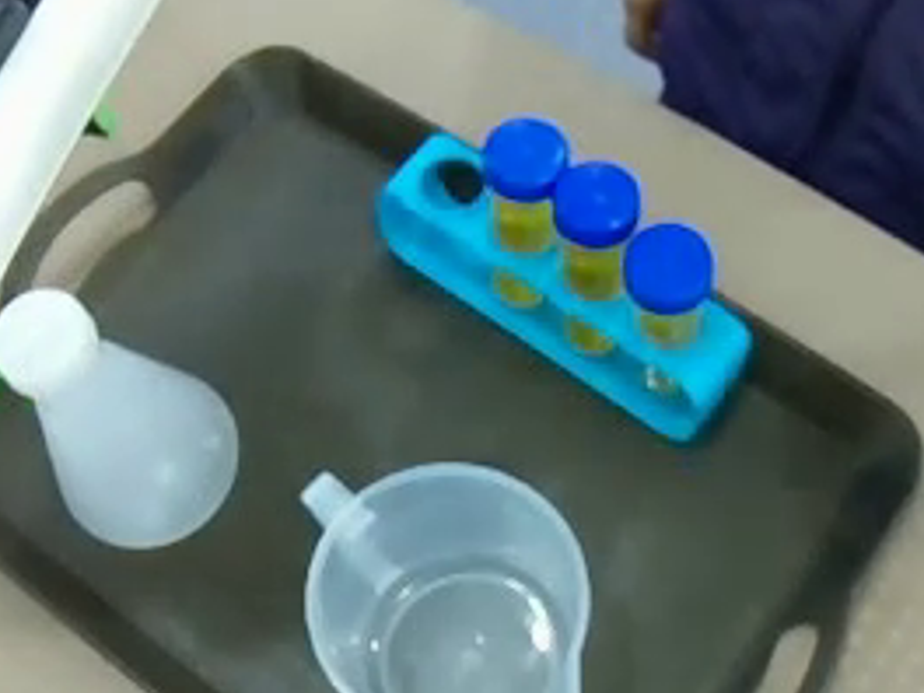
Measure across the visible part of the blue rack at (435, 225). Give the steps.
Actual span ≈ 17.1 cm
Opposite edges: (397, 173), (726, 392)
Span in the image = √((726 - 397)² + (392 - 173)²) = 395 px
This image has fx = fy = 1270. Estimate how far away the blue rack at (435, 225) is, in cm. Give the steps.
Depth = focal length · actual span / span in the image = 1270 · 17.1 / 395 = 55.0 cm
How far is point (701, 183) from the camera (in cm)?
60.8
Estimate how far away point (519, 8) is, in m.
1.779
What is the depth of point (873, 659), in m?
0.525
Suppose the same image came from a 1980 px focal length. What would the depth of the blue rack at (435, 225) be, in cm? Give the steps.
Depth = focal length · actual span / span in the image = 1980 · 17.1 / 395 = 85.7 cm
